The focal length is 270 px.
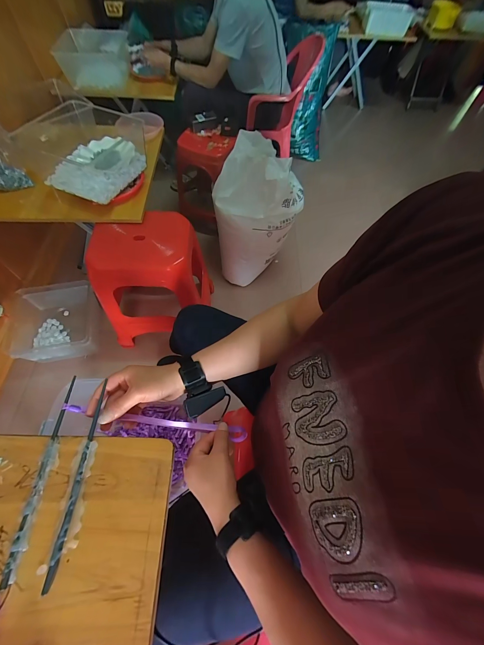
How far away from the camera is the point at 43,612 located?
286 mm

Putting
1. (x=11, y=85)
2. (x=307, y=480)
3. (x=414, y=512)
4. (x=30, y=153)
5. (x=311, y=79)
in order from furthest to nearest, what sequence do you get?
(x=311, y=79)
(x=11, y=85)
(x=30, y=153)
(x=307, y=480)
(x=414, y=512)

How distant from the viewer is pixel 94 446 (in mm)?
362

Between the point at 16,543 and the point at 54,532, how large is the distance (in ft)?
0.126

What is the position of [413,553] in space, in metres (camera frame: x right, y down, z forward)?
(0.104, 0.139, 0.161)

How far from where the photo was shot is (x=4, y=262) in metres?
1.114

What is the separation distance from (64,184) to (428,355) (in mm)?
1108

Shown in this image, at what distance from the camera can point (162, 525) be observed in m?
0.324

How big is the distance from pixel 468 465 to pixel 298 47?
2.059 metres

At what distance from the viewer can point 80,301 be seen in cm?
126.1

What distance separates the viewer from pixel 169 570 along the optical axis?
44.1cm

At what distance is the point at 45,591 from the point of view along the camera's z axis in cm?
29.2

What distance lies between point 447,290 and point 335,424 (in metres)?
0.132

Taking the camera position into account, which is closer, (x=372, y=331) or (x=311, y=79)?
(x=372, y=331)

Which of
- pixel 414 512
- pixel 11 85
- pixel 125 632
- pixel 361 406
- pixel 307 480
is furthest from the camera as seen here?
pixel 11 85

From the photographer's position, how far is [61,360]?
1.164m

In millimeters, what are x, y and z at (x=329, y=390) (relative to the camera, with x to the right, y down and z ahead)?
(77, 60, 235)

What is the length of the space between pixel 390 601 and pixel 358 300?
20.9cm

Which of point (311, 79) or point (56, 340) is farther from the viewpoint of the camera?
point (311, 79)

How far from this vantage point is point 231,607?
16.67 inches

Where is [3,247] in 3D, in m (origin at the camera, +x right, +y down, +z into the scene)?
(-0.967, -0.305, 1.081)

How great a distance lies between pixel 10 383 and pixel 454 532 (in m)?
1.426

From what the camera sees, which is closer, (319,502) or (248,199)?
(319,502)
